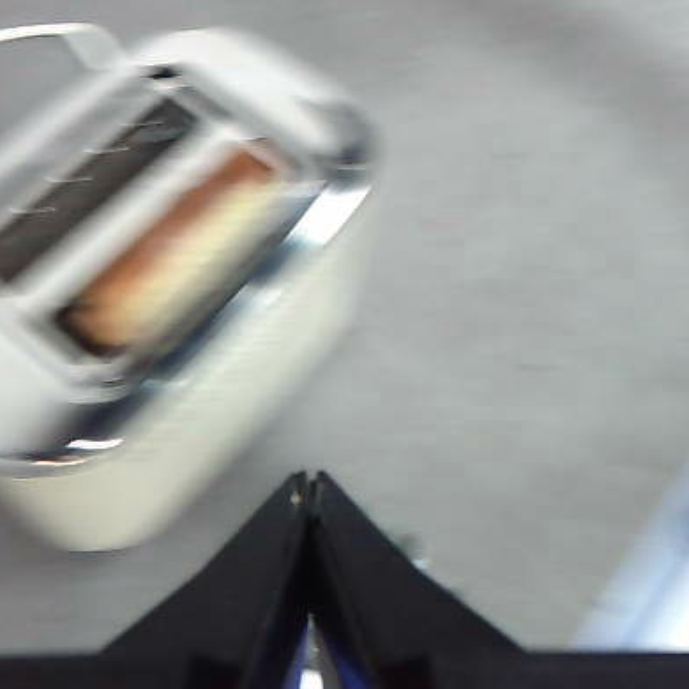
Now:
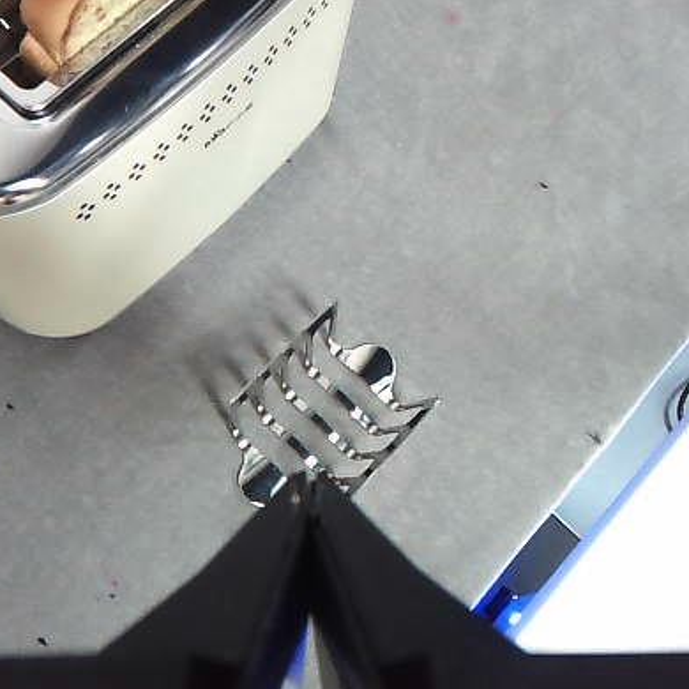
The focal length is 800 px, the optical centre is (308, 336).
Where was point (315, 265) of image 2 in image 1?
[334, 459]
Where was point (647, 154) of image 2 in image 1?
[625, 331]
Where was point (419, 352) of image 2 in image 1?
[433, 535]
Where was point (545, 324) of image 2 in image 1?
[550, 498]
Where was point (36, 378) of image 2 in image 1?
[87, 589]
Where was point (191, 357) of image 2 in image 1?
hidden
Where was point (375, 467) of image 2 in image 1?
hidden
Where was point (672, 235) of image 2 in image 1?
[657, 405]
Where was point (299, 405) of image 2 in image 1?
hidden
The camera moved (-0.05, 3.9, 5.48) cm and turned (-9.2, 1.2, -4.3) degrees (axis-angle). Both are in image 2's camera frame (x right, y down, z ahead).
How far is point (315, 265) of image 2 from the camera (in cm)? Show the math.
Same point in image 1: (334, 459)
Lens distortion: small
Corrected for the turn = (334, 459) rotated by (9.2, -1.2, 4.3) degrees = (313, 331)
Disparity in y = 331 - 265 = 66 px
Pixels from centre = 331 - 336 = -5 px
Depth = (focal length · move down - pixels from centre · move ahead) / disparity = (800 · 3.9 - (-5) · 5.48) / 66 = (3120 - (-27.4)) / 66 = 3147.4 / 66 = 47.7 cm
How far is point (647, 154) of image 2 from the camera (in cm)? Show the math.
Same point in image 1: (625, 331)
Lens distortion: small
Corrected for the turn = (625, 331) rotated by (9.2, -1.2, 4.3) degrees = (614, 225)
Disparity in y = 225 - 154 = 71 px
Pixels from centre = 225 - 336 = -111 px
Depth = (focal length · move down - pixels from centre · move ahead) / disparity = (800 · 3.9 - (-111) · 5.48) / 71 = (3120 - (-608.28)) / 71 = 3728.28 / 71 = 52.5 cm
